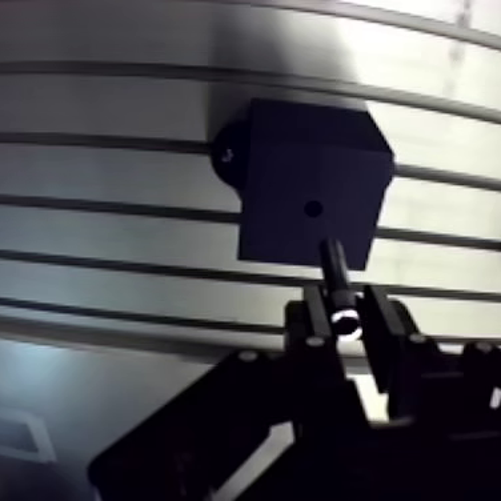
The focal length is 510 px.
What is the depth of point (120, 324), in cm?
41.3
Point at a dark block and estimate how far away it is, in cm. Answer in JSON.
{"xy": [320, 157], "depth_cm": 25.3}
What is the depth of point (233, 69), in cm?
29.9
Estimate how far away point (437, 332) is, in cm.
41.6
